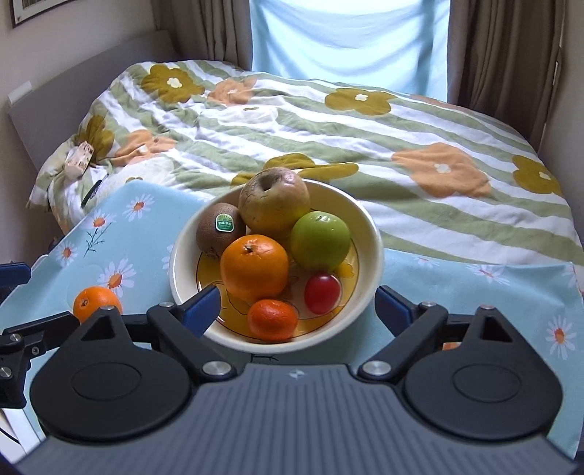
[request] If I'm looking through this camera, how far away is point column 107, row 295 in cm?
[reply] roughly 21.3 centimeters
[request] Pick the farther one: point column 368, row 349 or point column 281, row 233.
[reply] point column 281, row 233
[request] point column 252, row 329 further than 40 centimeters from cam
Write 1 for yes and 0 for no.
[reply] 0
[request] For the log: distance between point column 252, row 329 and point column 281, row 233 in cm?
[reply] roughly 9.3 centimeters
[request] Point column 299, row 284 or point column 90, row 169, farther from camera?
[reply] point column 90, row 169
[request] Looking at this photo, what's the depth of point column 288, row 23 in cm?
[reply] roughly 121.1 centimeters
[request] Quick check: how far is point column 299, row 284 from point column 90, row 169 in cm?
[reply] roughly 99.7 centimeters
